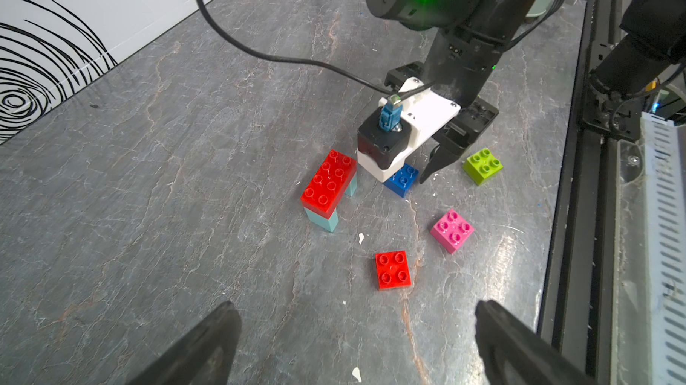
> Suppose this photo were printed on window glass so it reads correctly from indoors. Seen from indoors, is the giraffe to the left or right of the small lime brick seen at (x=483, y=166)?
left
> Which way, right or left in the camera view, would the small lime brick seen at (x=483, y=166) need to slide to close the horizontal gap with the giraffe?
left
